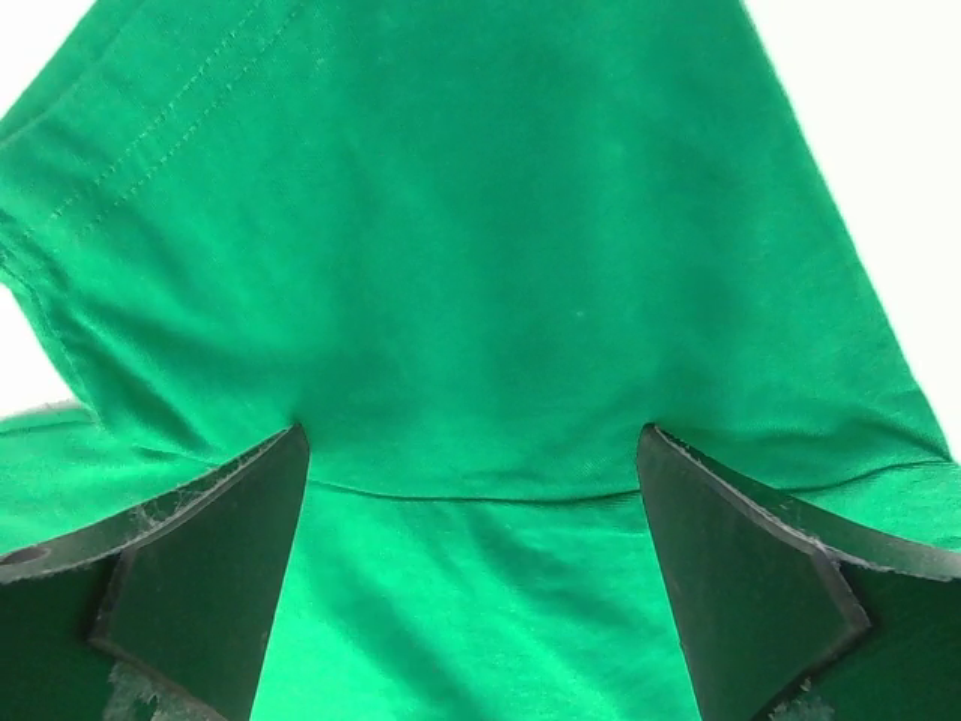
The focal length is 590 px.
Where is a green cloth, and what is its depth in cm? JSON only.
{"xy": [478, 239], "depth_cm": 13.1}
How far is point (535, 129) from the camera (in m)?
0.12
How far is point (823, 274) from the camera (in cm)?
12.9
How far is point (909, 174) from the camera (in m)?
0.12
